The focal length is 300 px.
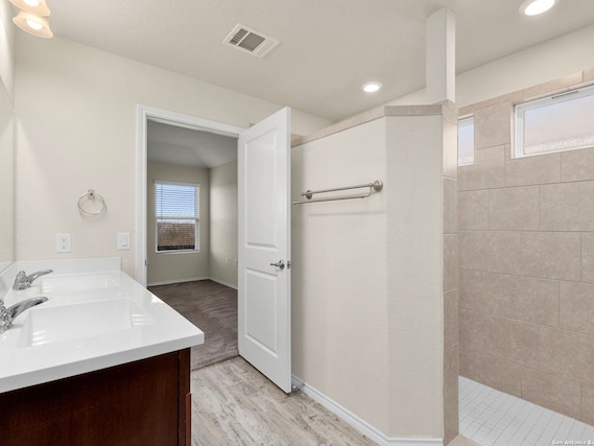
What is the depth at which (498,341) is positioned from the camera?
6.99 feet

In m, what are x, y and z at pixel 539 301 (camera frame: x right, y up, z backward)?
(1.64, -0.53, -1.94)

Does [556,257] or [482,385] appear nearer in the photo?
[556,257]

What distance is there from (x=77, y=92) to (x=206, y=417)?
2303 millimetres

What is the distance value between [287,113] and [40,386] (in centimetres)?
184

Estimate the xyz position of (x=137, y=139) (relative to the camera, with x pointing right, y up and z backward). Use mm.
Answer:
(-1193, 626, -2275)

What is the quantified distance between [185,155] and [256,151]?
375cm

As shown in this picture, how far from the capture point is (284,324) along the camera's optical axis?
2.08m

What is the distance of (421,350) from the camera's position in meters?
1.57

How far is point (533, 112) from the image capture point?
2.05m

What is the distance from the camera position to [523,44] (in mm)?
1982

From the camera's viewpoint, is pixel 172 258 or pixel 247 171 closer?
pixel 247 171

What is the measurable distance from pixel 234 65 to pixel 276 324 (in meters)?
2.01

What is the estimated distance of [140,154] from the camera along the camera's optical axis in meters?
2.28

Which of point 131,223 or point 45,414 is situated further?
point 131,223

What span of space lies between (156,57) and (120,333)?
213 cm

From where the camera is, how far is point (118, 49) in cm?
216

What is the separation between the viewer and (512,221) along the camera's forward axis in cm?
207

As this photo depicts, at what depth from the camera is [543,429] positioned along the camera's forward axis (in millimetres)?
1730

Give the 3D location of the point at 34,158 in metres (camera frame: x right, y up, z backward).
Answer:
(-1.66, 0.41, -1.95)

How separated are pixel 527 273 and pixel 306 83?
7.46ft

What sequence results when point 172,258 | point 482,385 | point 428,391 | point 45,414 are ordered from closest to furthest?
point 45,414 → point 428,391 → point 482,385 → point 172,258

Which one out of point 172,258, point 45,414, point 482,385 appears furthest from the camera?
point 172,258
